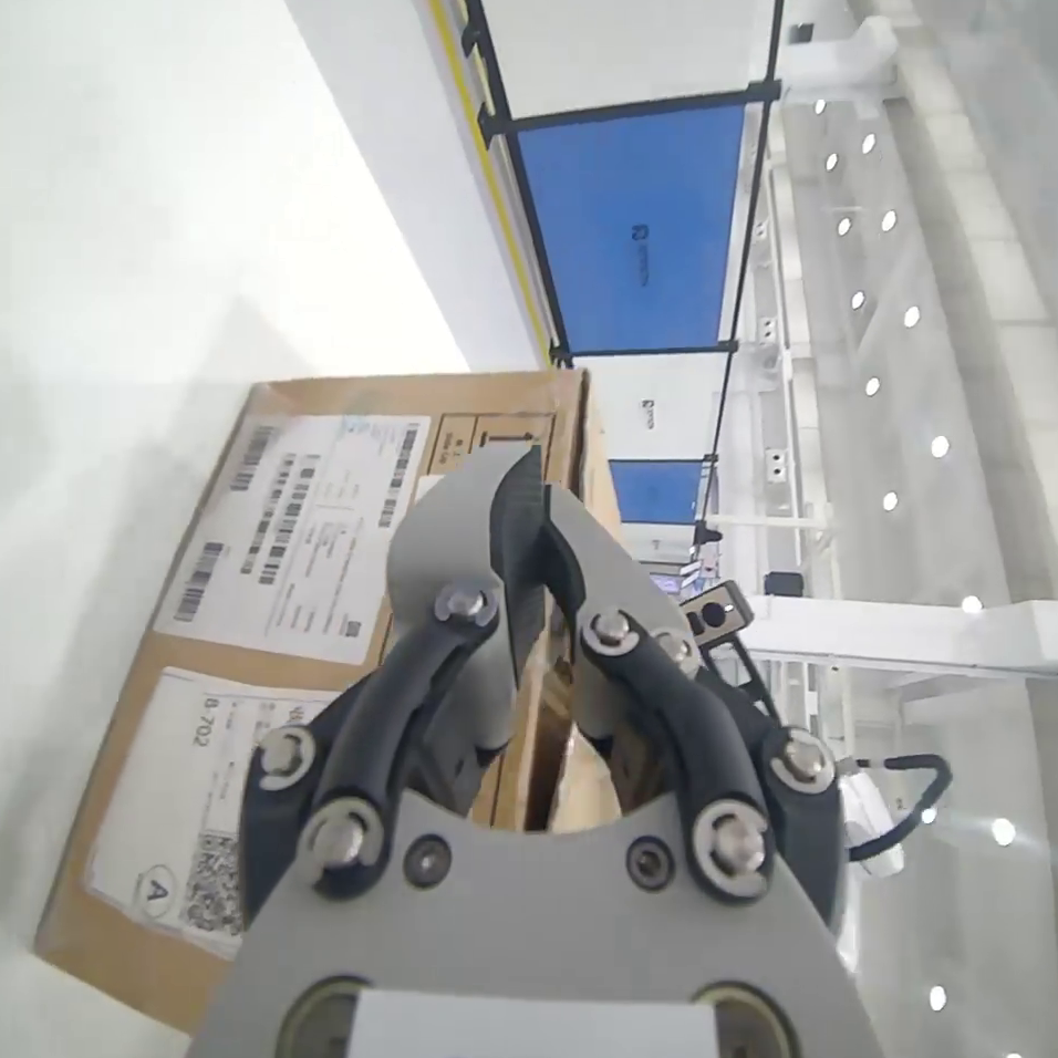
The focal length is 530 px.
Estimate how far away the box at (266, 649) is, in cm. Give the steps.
True size ≈ 25.2 cm
Edge pixels: (42, 956), (468, 375)
Size in the image = √((468 - 42)² + (956 - 375)²) = 720 px
Distance = focal length · true size / size in the image = 530 · 25.2 / 720 = 18.6 cm
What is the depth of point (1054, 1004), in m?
3.205
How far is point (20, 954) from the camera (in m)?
0.155
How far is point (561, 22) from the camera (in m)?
1.780
